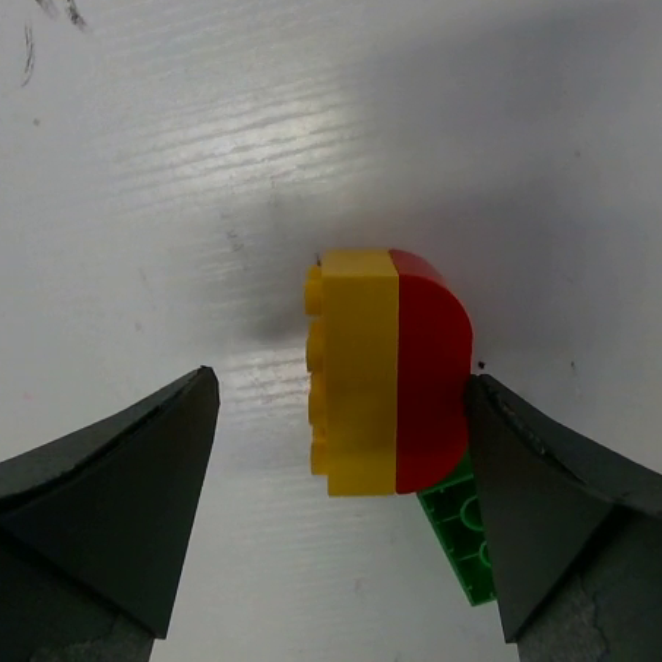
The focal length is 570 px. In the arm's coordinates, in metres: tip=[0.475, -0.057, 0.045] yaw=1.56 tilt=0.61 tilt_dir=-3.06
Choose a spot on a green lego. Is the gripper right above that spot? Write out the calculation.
Green lego: at (449, 504)
Where the gripper would land: (339, 382)
Gap right in the image ≈ 0.032 m
Gap up in the image ≈ -0.046 m
Image right, in the arm's axes = (cos(yaw), sin(yaw)) = (cos(1.56), sin(1.56)) = (0.011, 1.000)
Image up, in the arm's axes = (-sin(yaw), cos(yaw)) = (-1.000, 0.011)
Move = gap right * image right + gap up * image up = 0.032 * (0.011, 1.000) + (-0.046) * (-1.000, 0.011) = (0.046, 0.031) m
New position = tip + move = (0.475, -0.057) + (0.046, 0.031) = (0.521, -0.026) m
Distance to move = sqrt(0.046^2 + 0.031^2) = 0.055 m
Lined up (within 0.02 m)? 0.055 >= 0.02, so no
